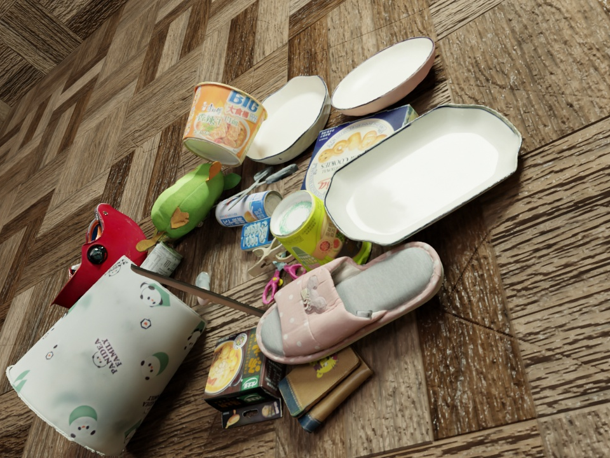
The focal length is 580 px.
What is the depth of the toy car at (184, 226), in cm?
121.8
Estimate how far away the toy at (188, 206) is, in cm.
110.3
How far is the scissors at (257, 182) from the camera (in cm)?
105.3
